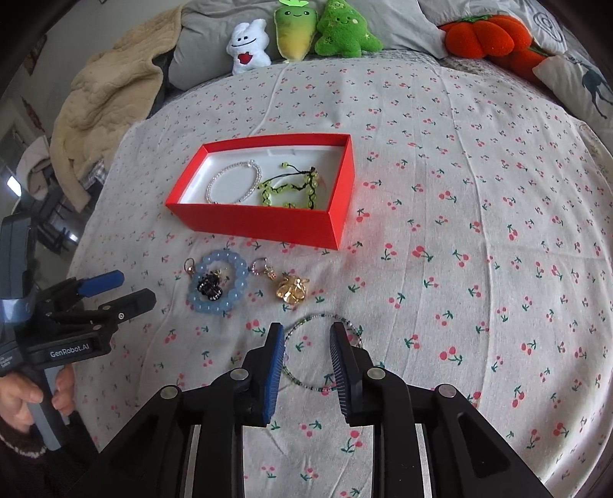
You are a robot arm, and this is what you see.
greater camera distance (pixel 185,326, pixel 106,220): pixel 106,220
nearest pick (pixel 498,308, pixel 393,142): pixel 498,308
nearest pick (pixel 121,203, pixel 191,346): pixel 191,346
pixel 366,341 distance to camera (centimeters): 16
